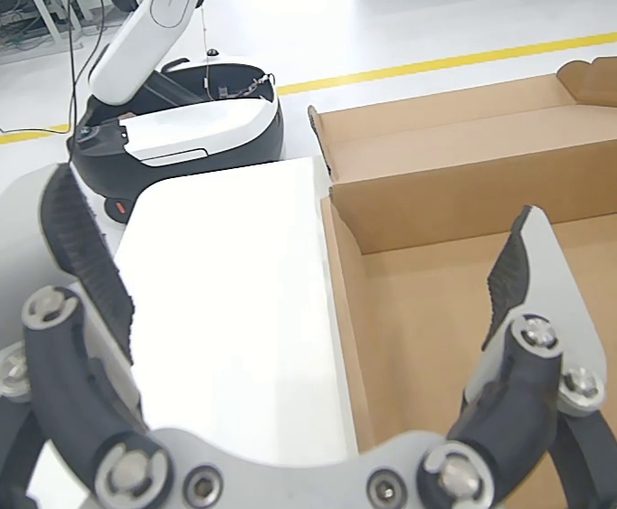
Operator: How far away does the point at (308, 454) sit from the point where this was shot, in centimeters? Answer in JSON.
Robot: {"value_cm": 28.1}
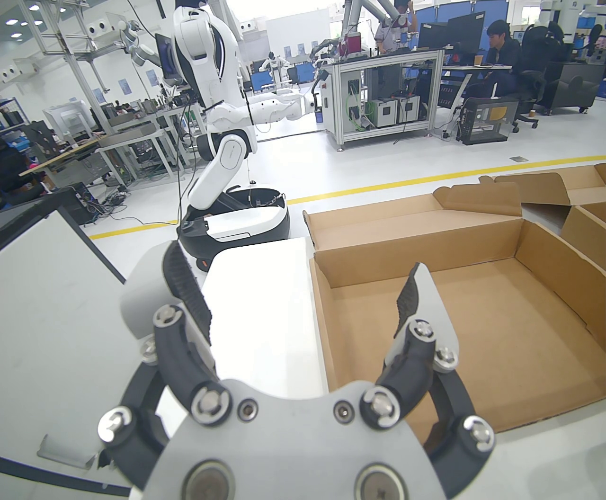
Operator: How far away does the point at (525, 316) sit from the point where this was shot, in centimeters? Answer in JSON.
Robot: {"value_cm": 26.2}
